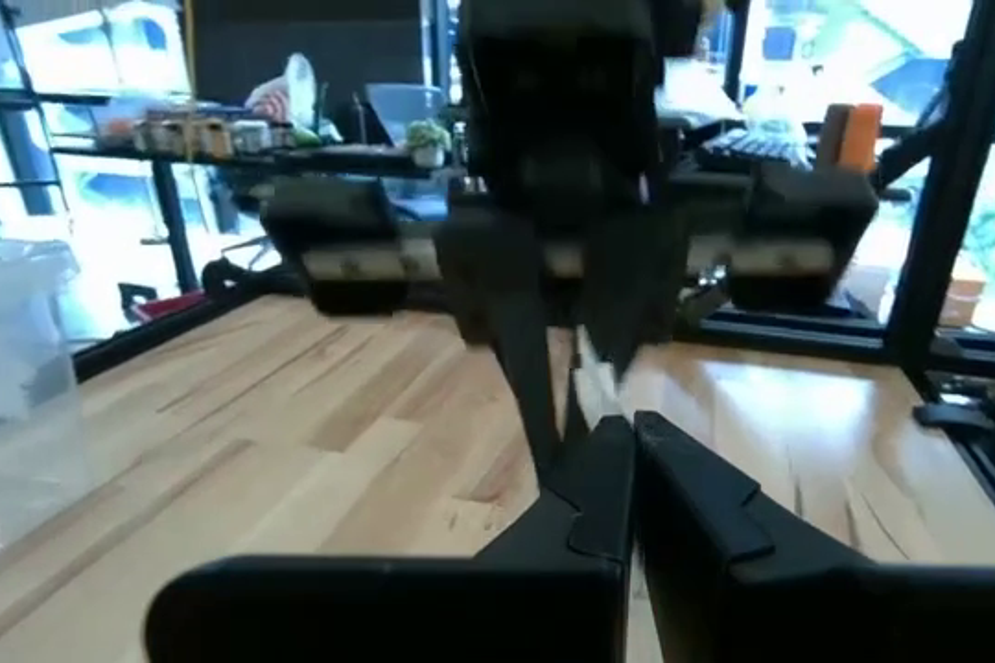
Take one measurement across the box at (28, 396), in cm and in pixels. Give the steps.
Physical span: about 17.3 cm
Edges: (28, 242), (28, 531)
Span in pixels = 531 - 242 = 289 px
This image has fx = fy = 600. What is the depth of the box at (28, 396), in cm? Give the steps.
Distance = focal length * physical span / span in pixels = 600 * 17.3 / 289 = 35.9 cm
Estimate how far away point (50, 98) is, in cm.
373.2
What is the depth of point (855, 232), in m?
0.18
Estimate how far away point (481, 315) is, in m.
0.18
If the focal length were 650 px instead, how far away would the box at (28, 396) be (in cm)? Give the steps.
Distance = focal length * physical span / span in pixels = 650 * 17.3 / 289 = 38.9 cm
